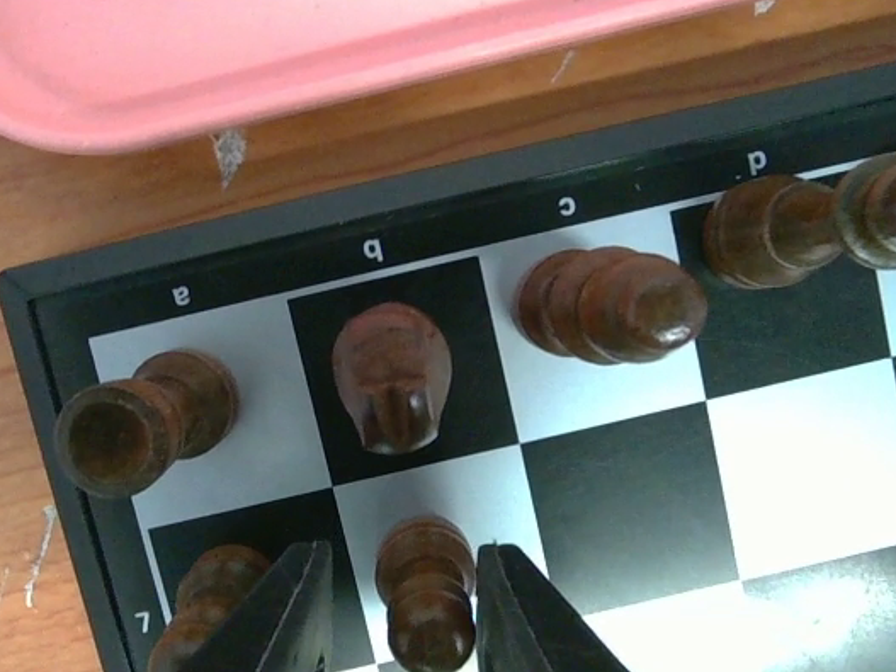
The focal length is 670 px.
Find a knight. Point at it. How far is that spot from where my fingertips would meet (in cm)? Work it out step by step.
Where the fingertips would meet: pixel (406, 585), depth ≈ 9.5 cm
Knight: pixel (391, 376), depth ≈ 7.1 cm
Ahead = object depth - fingertip depth = 7.1 - 9.5 = -2.4 cm
Right of the fingertips ≈ -0.2 cm
Down from the fingertips ≈ -3.1 cm
Distance = √(ahead² + right² + down²) = √((-2.4)² + (-0.2)² + (-3.1)²) = 3.9 cm
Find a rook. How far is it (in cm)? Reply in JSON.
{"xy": [136, 427], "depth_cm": 7.7}
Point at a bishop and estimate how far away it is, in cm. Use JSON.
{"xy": [607, 300], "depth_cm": 7.1}
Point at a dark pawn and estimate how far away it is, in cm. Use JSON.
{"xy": [429, 606], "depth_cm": 8.6}
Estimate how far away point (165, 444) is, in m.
0.079
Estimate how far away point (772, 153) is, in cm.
10.5
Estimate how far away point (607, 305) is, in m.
0.071
